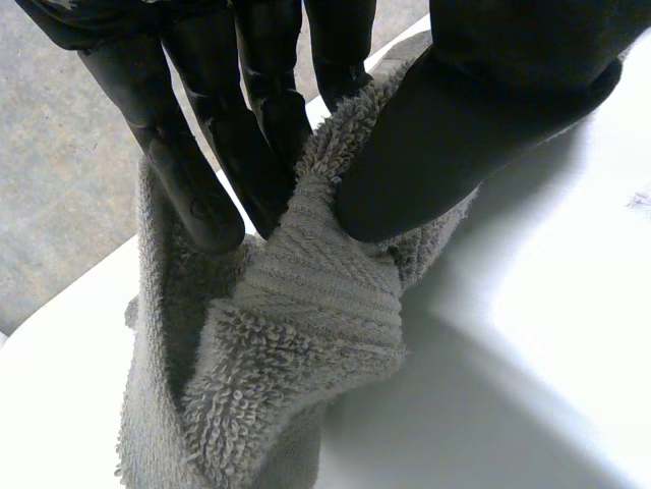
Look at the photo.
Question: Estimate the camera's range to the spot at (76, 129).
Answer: 63.3 centimetres

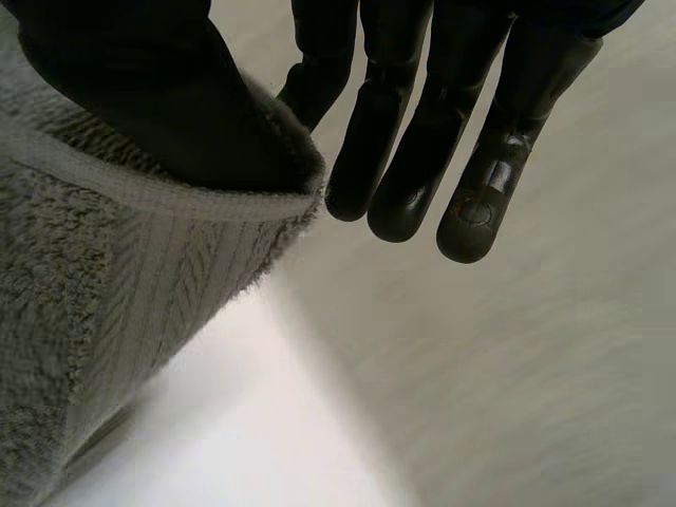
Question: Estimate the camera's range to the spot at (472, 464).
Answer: 55.5 centimetres

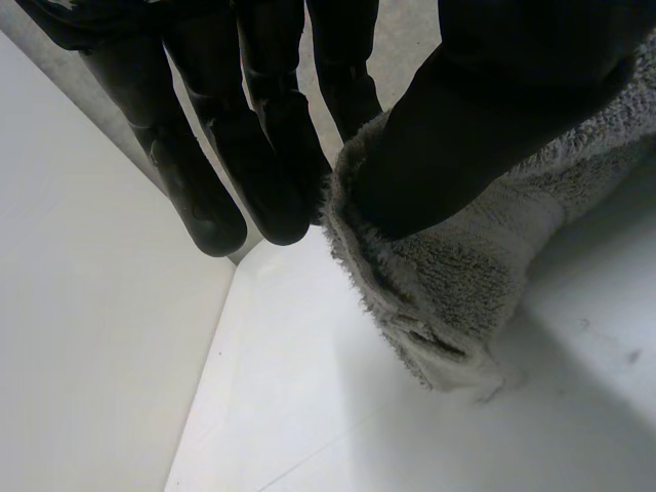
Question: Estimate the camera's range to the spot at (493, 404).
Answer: 16.8 centimetres

